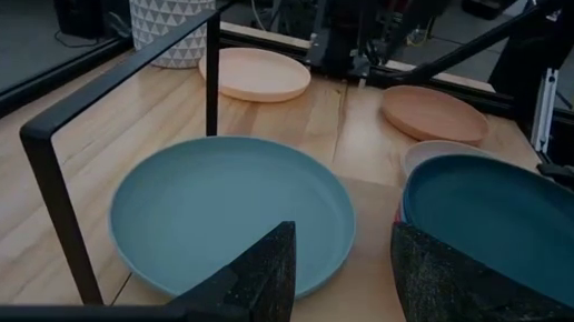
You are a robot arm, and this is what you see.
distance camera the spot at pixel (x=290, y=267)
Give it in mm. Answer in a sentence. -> The depth of the spot at pixel (x=290, y=267) is 91 mm.
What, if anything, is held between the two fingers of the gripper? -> Nothing is held
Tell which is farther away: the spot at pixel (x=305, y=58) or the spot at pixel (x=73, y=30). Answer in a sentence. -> Seen from the camera, of the spot at pixel (x=305, y=58) and the spot at pixel (x=73, y=30) the further one is the spot at pixel (x=73, y=30).
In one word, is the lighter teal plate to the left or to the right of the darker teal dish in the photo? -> Left
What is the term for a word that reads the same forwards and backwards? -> Such a word is called a palindrome.
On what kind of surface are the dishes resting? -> A light wooden tabletop
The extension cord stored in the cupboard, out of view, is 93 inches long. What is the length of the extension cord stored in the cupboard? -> The extension cord is 93 inches long.
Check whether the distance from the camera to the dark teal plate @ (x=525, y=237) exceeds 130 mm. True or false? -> true
